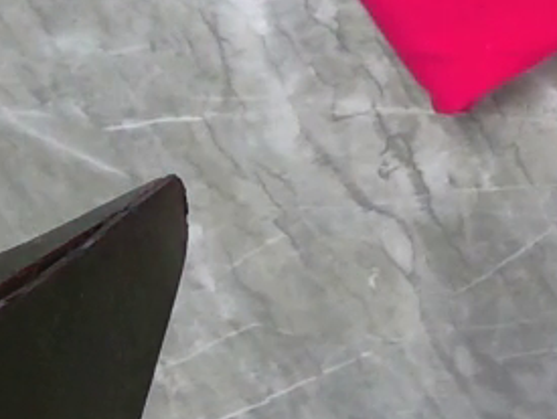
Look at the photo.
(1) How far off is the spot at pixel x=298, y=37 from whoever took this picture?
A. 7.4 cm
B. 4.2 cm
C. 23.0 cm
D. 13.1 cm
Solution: C
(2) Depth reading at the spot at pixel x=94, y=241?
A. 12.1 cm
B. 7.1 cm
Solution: A
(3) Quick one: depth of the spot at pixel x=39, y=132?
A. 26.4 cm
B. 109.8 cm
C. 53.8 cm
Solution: A
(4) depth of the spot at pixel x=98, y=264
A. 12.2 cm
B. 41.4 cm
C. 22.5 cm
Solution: A
